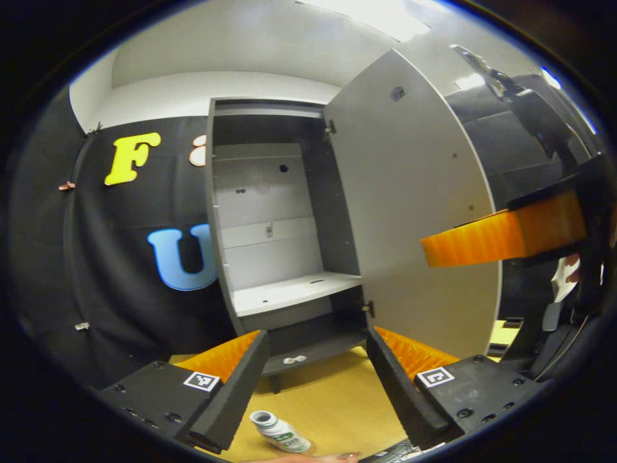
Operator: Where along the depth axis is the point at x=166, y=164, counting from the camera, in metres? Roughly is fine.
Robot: 0.76
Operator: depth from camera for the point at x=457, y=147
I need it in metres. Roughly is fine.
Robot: 0.24
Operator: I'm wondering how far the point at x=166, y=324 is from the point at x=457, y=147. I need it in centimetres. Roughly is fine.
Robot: 113
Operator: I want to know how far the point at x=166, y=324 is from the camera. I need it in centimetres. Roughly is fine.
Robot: 65
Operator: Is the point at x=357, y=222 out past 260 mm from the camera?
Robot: Yes.
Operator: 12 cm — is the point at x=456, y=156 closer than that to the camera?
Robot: No.
